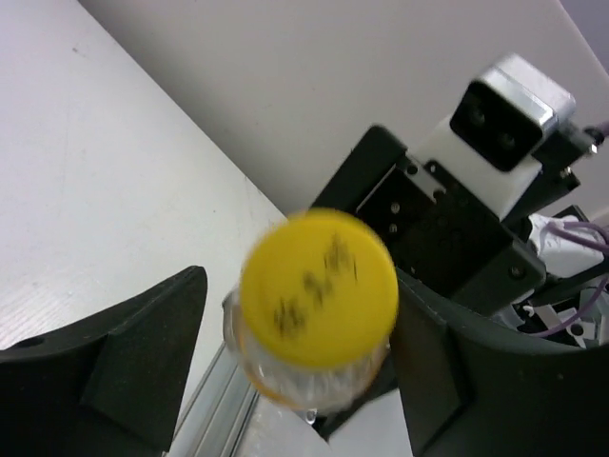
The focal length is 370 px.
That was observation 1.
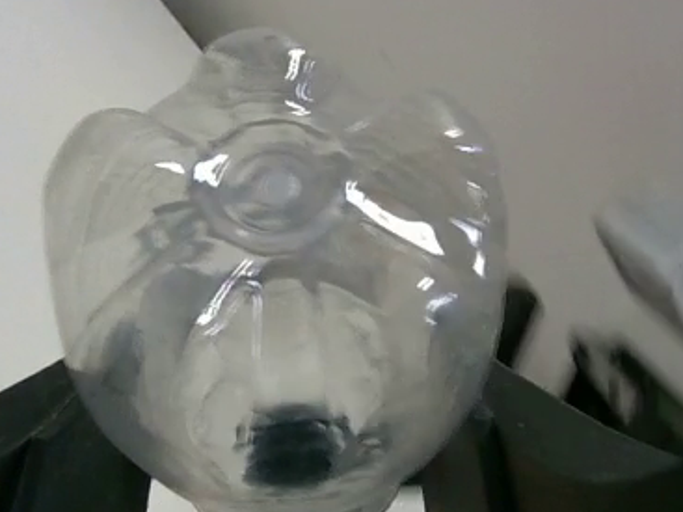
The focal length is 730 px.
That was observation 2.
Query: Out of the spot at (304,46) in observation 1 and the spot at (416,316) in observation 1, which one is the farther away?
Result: the spot at (304,46) in observation 1
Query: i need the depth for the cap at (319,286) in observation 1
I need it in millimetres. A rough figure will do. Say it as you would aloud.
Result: ninety-seven millimetres
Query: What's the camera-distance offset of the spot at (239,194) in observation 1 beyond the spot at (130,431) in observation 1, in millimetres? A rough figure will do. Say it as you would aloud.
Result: five hundred ninety-two millimetres
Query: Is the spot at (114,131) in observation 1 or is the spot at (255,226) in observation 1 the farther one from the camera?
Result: the spot at (255,226) in observation 1
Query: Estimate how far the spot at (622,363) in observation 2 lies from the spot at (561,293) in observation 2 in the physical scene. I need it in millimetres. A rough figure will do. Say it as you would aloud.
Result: four hundred eighty-three millimetres
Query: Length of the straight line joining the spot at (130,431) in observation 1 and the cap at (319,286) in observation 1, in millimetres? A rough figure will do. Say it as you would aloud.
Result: fifty-eight millimetres
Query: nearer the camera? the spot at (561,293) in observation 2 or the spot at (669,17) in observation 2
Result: the spot at (669,17) in observation 2
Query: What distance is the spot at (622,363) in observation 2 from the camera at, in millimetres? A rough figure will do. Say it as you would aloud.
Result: two hundred seventy-four millimetres
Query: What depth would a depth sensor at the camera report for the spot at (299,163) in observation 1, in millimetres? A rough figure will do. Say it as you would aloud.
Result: seven hundred fifty-three millimetres
